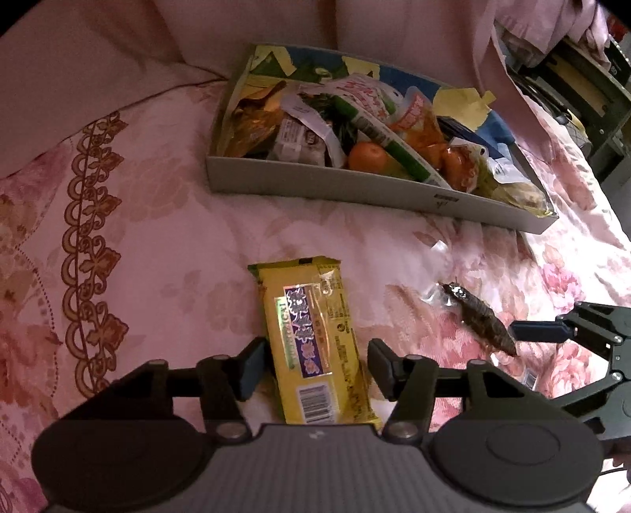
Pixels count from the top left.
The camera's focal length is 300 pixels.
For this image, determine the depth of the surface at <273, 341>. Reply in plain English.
The range from the camera to the surface at <273, 341> is 14.7 centimetres.
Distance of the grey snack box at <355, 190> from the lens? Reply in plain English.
In camera coordinates, the grey snack box at <355, 190> has a depth of 21.1 centimetres.
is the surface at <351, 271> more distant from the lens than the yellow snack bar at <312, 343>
Yes
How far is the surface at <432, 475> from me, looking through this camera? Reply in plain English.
The surface at <432, 475> sits 4.4 centimetres from the camera.
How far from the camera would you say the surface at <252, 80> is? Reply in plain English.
The camera is separated from the surface at <252, 80> by 28.9 centimetres.
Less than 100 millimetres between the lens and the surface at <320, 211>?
No
